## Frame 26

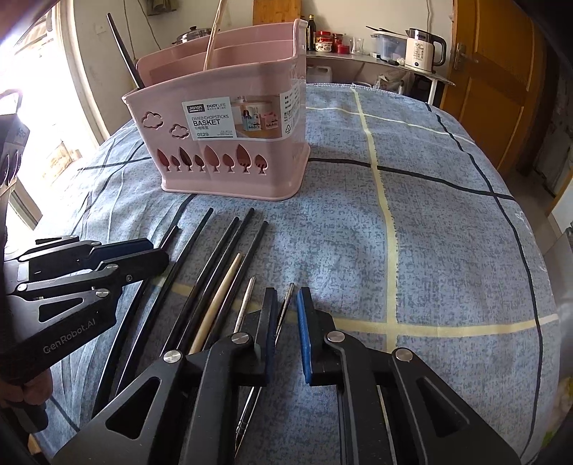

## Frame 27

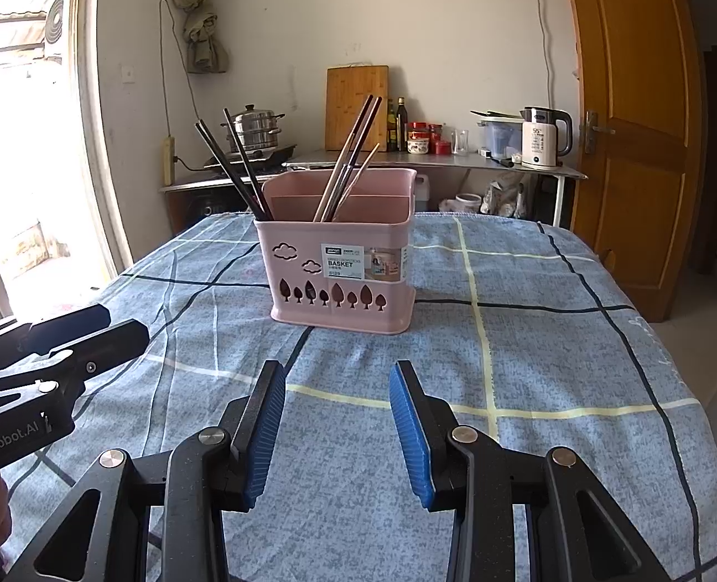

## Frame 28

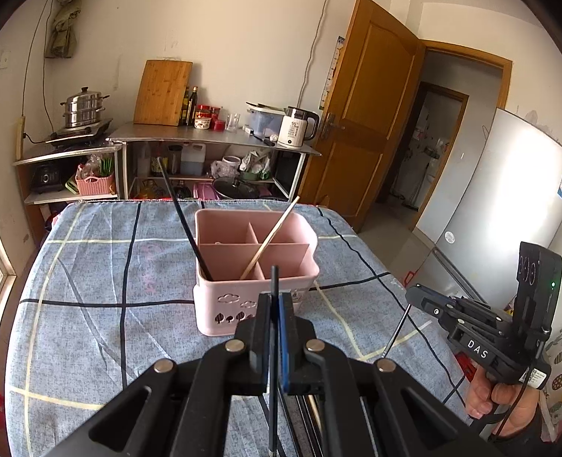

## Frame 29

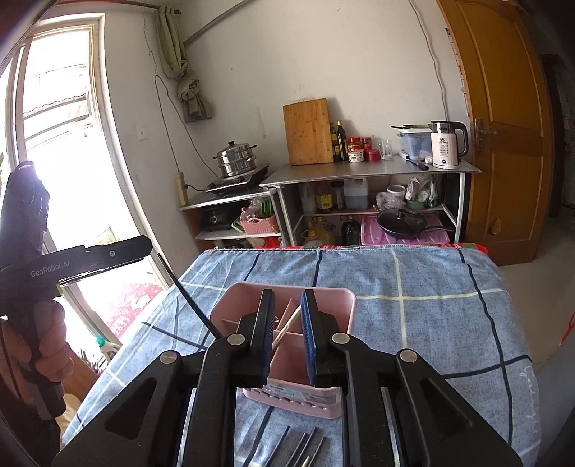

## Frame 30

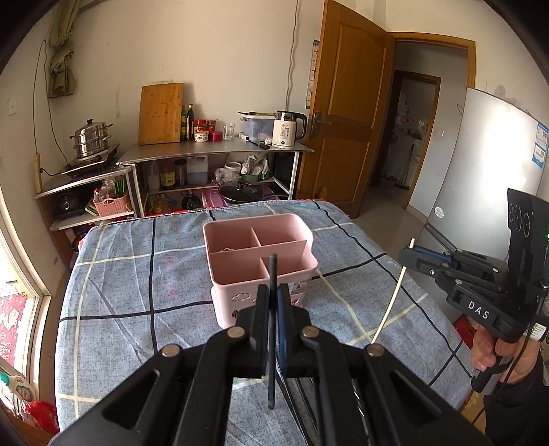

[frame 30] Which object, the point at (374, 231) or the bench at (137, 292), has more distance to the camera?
The point at (374, 231)
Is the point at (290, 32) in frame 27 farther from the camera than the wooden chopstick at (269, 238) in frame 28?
Yep
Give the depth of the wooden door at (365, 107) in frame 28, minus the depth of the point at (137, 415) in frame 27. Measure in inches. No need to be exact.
45 in
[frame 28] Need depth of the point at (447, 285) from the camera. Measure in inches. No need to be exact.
33 in
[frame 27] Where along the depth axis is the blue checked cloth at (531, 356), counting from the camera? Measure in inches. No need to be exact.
11 in
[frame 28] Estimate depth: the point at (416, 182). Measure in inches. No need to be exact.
138 in
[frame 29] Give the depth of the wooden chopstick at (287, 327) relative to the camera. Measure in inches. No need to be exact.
8 in
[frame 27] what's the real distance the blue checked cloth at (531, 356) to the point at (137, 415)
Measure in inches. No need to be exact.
14 in
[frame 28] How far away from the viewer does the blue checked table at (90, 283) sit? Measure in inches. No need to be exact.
10 in
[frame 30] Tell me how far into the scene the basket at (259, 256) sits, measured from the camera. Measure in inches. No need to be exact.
12 in
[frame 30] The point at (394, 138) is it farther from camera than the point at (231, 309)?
Yep
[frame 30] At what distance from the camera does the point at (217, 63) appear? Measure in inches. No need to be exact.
43 in
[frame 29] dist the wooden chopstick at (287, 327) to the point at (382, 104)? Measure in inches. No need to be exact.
58 in
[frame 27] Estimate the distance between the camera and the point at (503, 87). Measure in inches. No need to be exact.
52 in
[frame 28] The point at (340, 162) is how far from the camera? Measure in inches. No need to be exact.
63 in
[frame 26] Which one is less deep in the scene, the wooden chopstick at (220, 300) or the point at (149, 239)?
The wooden chopstick at (220, 300)
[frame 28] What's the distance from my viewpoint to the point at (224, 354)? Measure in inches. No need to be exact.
3 in
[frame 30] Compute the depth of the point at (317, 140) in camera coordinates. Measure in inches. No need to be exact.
55 in
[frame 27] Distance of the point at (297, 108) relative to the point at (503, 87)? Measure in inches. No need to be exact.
41 in
